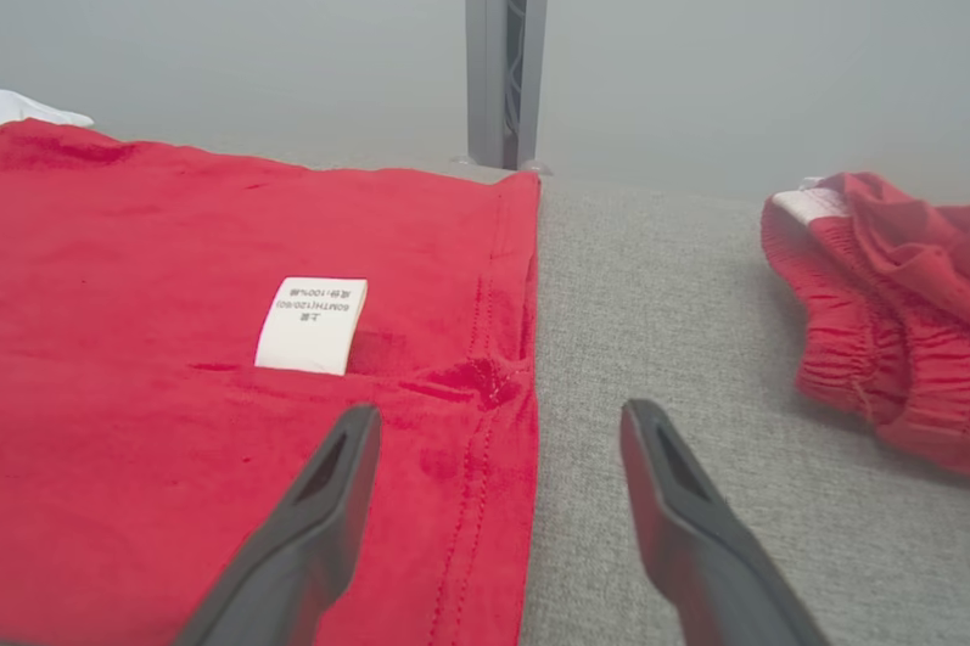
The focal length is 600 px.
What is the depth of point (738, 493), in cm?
15.9
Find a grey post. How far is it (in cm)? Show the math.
Position in the image: (493, 16)
Endpoints: (466, 25), (545, 25)
Size in the image = 545 − 466 = 79 px
True size ≈ 7.1 cm
Distance = focal length × true size / size in the image = 600 × 7.1 / 79 = 53.9 cm
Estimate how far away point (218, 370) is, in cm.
16.8
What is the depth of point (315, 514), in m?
0.077
